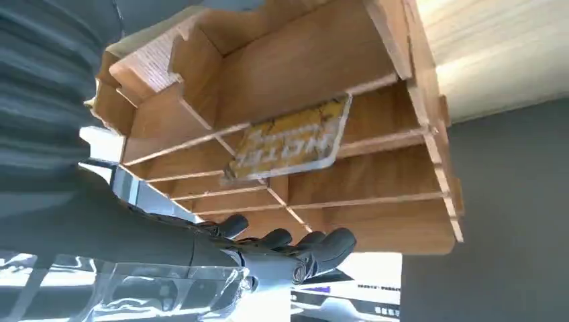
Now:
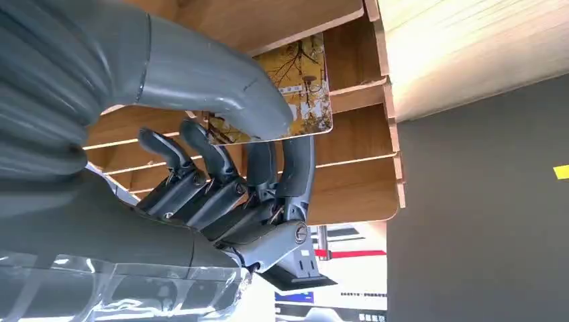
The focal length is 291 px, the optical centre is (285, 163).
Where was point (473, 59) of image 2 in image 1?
[513, 61]
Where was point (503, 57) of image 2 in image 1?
[551, 59]
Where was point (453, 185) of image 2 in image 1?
[481, 203]
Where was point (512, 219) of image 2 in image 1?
[551, 251]
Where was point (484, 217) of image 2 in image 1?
[516, 245]
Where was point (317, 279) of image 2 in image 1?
[333, 274]
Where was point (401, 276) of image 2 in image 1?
[415, 301]
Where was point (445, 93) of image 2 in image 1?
[476, 98]
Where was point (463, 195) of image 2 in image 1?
[491, 216]
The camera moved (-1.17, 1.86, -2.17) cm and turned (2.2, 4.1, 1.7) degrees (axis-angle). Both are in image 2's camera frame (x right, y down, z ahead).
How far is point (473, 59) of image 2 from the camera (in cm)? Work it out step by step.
In image 1: (513, 61)
Lens distortion: small
Corrected for the turn = (513, 61) rotated by (-2.2, -4.1, -1.7) degrees = (476, 72)
Disparity in y = 72 - 59 = 13 px
Pixels from centre = 72 - 163 = -91 px
Depth = (focal length × move down - pixels from centre × move ahead) / disparity = (291 × 1.86 - (-91) × (-2.17)) / 13 = (541.26 - 197.47) / 13 = 343.79 / 13 = 26.4 cm
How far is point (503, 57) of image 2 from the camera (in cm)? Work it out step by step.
In image 1: (551, 59)
Lens distortion: small
Corrected for the turn = (551, 59) rotated by (-2.2, -4.1, -1.7) degrees = (509, 70)
Disparity in y = 70 - 57 = 13 px
Pixels from centre = 70 - 163 = -93 px
Depth = (focal length × move down - pixels from centre × move ahead) / disparity = (291 × 1.86 - (-93) × (-2.17)) / 13 = (541.26 - 201.81) / 13 = 339.45 / 13 = 26.1 cm
